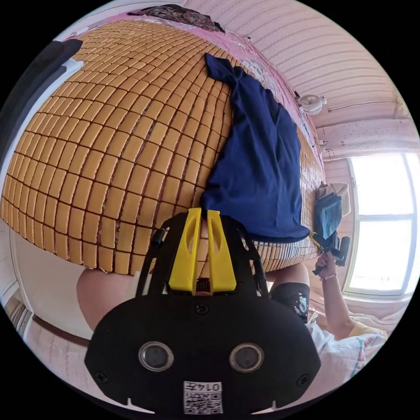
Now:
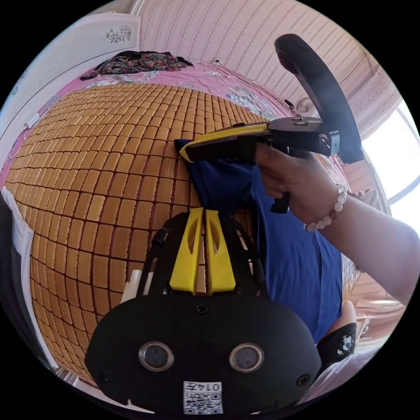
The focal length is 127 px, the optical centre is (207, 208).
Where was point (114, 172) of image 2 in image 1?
[155, 57]
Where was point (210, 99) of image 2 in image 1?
[226, 54]
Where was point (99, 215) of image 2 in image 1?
[140, 67]
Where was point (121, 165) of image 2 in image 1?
[160, 56]
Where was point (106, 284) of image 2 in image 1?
[128, 89]
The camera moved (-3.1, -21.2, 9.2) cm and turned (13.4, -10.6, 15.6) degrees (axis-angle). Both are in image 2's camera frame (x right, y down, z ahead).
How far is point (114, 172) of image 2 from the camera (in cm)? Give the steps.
Match in image 1: (155, 57)
Lens distortion: too large to triangulate
Depth by eye ≈ 15.6 cm
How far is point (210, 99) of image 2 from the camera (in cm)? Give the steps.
Match in image 1: (226, 54)
Lens distortion: too large to triangulate
Depth by eye ≈ 32.4 cm
